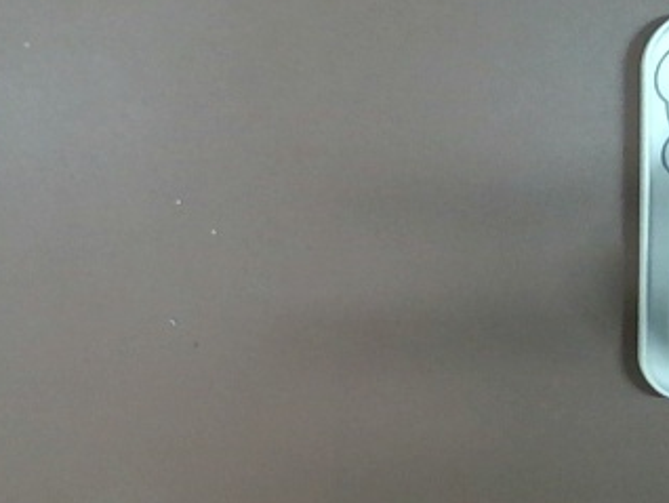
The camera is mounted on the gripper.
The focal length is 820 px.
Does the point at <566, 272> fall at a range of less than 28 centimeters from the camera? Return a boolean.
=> false
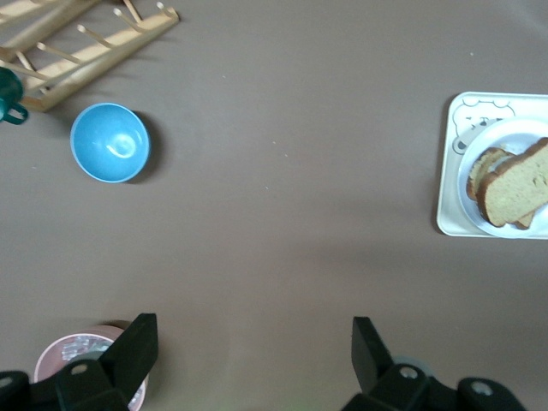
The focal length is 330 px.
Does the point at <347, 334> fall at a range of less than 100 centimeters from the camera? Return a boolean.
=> true
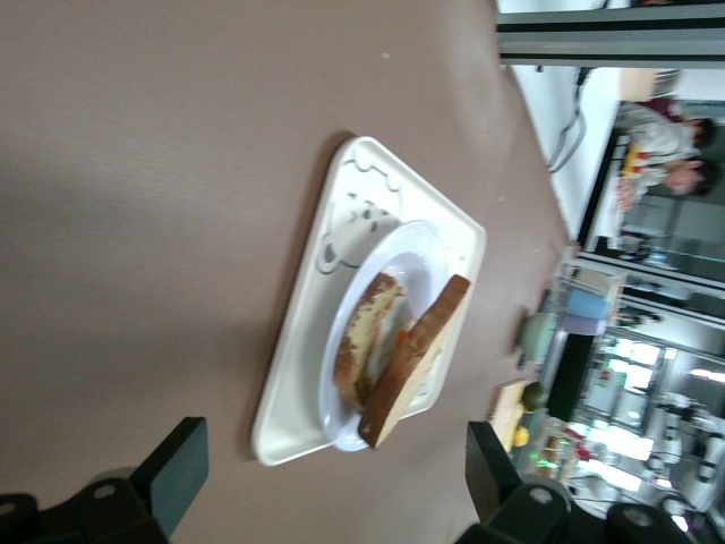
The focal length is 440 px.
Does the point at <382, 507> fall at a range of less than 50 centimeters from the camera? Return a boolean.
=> false
